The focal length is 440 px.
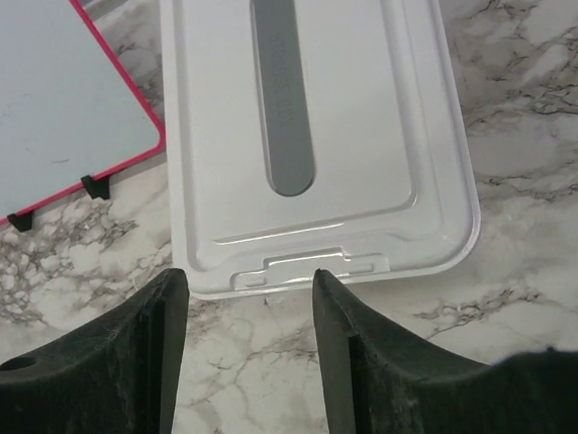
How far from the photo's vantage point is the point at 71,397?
58mm

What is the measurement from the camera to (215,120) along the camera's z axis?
12.86 inches

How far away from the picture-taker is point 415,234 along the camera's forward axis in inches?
10.27

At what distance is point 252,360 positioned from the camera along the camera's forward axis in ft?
1.494

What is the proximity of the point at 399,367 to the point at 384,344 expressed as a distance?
0.015 metres

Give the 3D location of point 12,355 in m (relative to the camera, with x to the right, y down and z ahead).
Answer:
(-0.396, 0.198, 0.600)

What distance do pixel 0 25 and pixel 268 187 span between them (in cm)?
36.5

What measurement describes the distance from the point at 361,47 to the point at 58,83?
35.5cm

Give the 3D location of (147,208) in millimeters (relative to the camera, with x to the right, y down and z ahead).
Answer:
(-178, -10, 541)

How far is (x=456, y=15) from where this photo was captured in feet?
1.394

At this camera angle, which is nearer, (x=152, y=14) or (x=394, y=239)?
(x=394, y=239)

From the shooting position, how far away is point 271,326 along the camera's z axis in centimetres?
45.3

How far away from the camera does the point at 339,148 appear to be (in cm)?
28.5

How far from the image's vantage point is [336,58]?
0.294 metres

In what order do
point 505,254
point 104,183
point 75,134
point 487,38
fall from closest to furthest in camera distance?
point 505,254 → point 487,38 → point 75,134 → point 104,183

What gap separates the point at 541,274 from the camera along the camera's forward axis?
1.206ft

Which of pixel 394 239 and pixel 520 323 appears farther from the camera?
pixel 520 323

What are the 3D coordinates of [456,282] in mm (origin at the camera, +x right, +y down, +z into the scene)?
(146, 58, 391)

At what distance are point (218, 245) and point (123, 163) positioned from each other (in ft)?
0.891

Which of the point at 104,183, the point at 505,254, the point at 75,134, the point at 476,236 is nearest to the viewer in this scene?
the point at 476,236

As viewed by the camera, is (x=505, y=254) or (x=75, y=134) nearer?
(x=505, y=254)

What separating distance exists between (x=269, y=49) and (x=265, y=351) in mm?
293

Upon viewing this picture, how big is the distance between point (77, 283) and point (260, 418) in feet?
1.007
